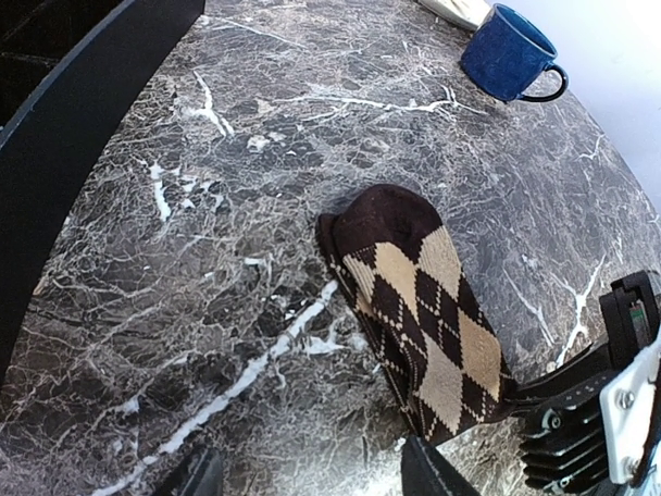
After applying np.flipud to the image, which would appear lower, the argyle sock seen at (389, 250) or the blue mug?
the blue mug
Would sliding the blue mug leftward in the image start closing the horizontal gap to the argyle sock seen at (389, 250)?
yes
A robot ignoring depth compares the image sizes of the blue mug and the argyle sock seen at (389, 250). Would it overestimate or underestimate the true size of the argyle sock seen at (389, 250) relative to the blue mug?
overestimate
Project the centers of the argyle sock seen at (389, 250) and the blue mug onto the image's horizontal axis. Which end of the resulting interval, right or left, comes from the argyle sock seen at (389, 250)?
left
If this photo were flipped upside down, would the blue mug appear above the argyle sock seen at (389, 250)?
no
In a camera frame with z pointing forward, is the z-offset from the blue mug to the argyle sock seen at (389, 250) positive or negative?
negative
